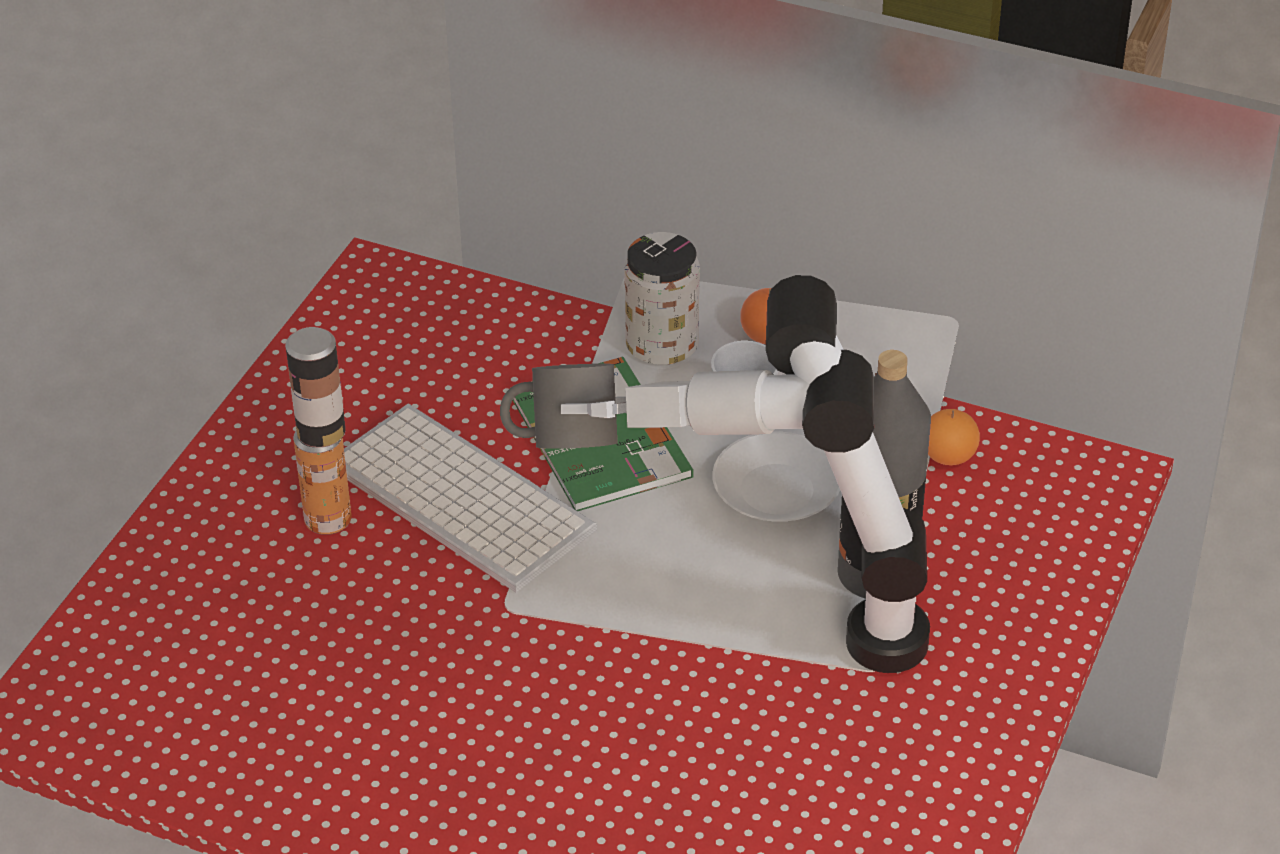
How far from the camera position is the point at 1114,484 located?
306.4cm

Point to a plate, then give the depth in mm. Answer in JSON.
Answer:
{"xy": [775, 477], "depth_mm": 3068}

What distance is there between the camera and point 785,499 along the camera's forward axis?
3042mm

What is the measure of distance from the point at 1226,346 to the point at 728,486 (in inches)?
28.31

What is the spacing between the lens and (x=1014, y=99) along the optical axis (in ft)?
10.627

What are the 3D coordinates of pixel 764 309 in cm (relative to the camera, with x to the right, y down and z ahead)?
(14.8, -14.0, 320.1)

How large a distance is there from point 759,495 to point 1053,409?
641 mm

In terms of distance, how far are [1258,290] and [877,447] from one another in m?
2.208

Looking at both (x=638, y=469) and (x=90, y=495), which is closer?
(x=638, y=469)

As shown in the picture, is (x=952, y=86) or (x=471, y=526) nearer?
(x=471, y=526)

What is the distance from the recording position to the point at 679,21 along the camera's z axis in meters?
3.368

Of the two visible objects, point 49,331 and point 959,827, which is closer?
point 959,827

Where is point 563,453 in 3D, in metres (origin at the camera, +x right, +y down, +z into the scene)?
(-0.088, 0.030, 3.087)

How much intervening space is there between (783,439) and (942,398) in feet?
0.698

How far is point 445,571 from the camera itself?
297.3cm

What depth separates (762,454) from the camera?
3.087 m

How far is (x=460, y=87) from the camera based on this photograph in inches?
141.25

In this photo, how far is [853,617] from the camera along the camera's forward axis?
2865 millimetres
